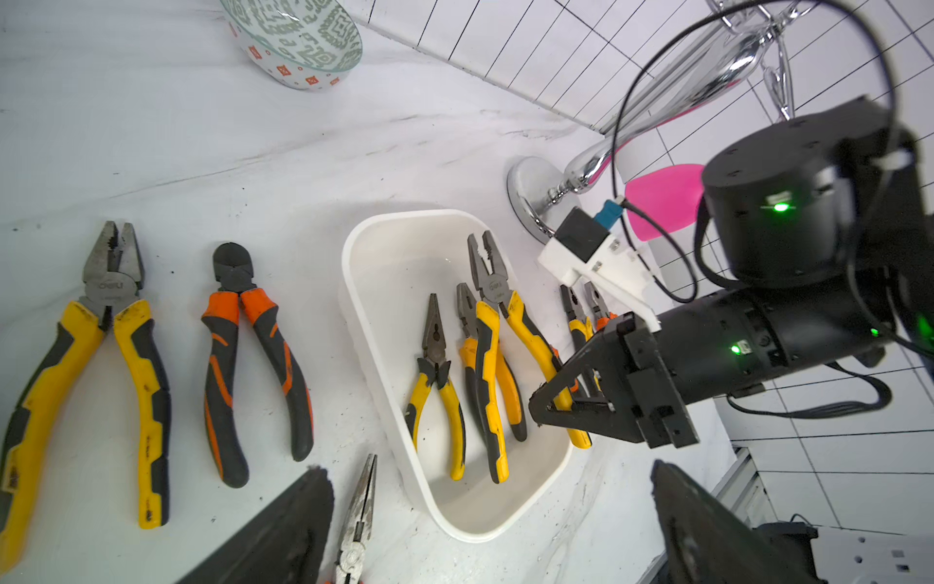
- gripper tip distance to the yellow pliers located at (x=491, y=282): 18cm
- the yellow-handled pliers located at (x=112, y=305) lateral offset from jaws: Left by 22cm
- forward end effector travel left to the yellow-handled pliers located at (x=112, y=305): 11cm
